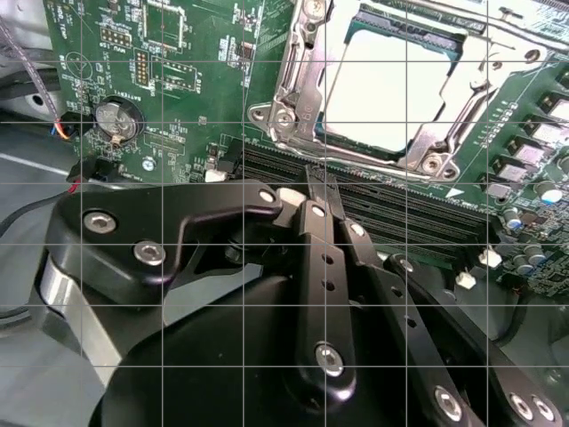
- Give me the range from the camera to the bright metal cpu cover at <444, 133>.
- 148 millimetres.
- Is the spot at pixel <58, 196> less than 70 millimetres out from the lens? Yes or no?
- No.
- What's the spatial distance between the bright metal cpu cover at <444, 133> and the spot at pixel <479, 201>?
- 49 millimetres.
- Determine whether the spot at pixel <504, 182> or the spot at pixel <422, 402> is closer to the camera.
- The spot at pixel <422, 402>.
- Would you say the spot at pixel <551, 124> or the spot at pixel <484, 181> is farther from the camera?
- The spot at pixel <484, 181>.
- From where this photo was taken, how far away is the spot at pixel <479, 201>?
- 175 millimetres.
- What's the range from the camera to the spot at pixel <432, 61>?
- 128 millimetres.
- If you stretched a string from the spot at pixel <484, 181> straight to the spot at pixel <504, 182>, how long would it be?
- 8 millimetres.
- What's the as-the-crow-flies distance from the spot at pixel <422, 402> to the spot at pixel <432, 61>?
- 115 millimetres.
